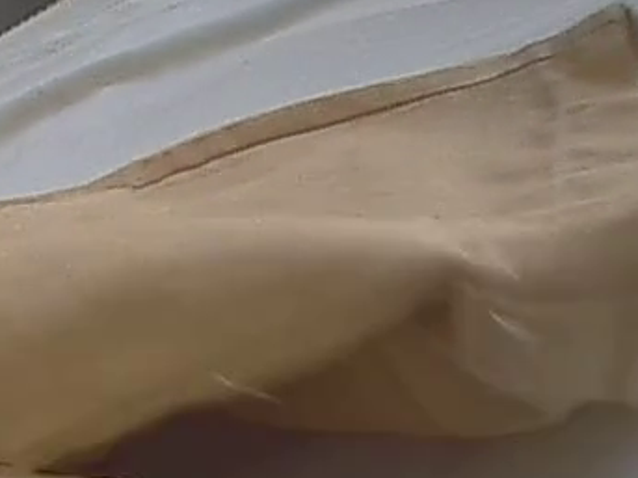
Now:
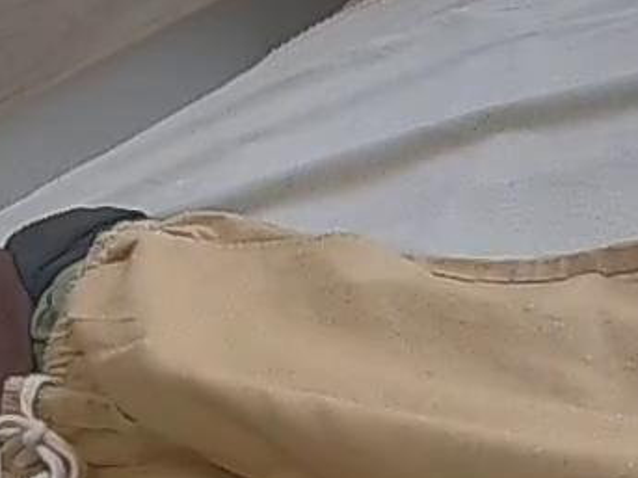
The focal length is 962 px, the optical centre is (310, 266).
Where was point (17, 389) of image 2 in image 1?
out of view
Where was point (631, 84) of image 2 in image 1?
[239, 22]
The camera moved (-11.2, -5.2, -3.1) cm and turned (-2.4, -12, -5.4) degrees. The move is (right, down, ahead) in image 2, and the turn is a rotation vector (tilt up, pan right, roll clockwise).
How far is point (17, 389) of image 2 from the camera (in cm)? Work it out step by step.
Same point in image 1: out of view, so can't triangulate
Depth by eye ≈ 44.8 cm
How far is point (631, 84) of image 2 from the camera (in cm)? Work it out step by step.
Same point in image 1: (239, 22)
Lens distortion: too large to triangulate
Depth by eye ≈ 58.4 cm
